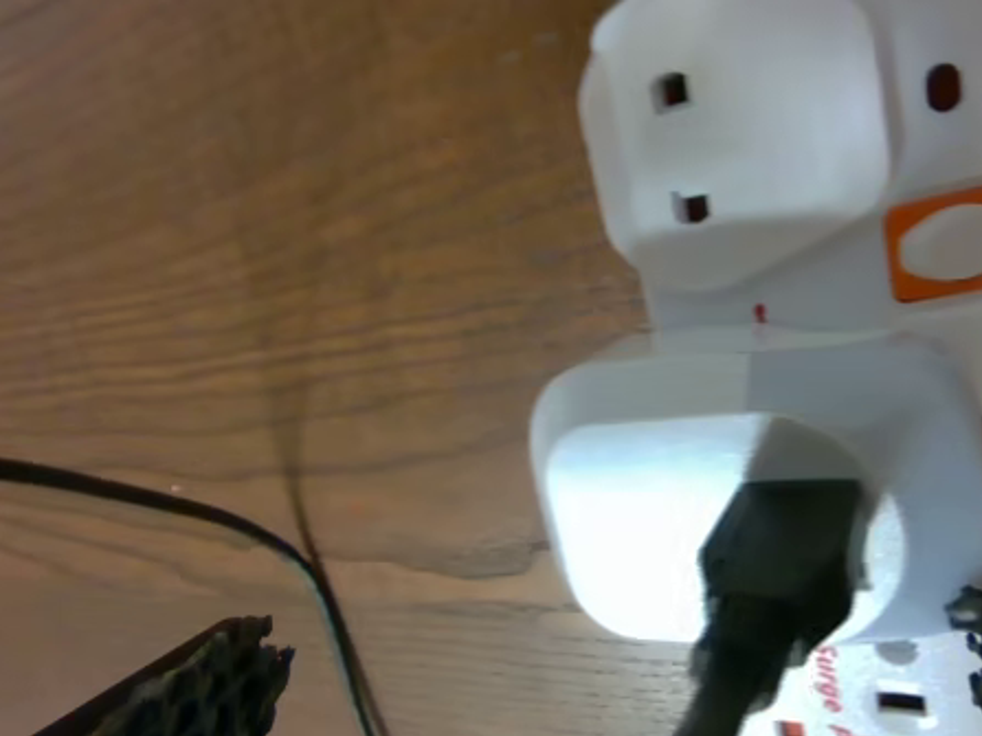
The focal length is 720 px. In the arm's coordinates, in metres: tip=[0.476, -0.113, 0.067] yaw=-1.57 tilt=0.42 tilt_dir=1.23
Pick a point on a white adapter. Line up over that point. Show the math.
White adapter: pixel (651, 510)
Spot straight below the gripper: (641, 584)
Error right in the picture ≈ 0.001 m
Error up in the picture ≈ 0.013 m
Picture right, in the arm's axes = (cos(yaw), sin(yaw)) = (cos(-1.57), sin(-1.57)) = (0.001, -1.000)
Picture up, in the arm's axes = (-sin(yaw), cos(yaw)) = (1.000, 0.001)
Move = error right · picture right + error up · picture up = 0.001 · (0.001, -1.000) + 0.013 · (1.000, 0.001) = (0.013, -0.001) m
New position = tip + move = (0.476, -0.113) + (0.013, -0.001) = (0.489, -0.114) m
Distance to move = √(0.013² + (-0.001)²) = 0.013 m
Lined up before the move (within 0.02 m)? 0.013 < 0.02, so yes
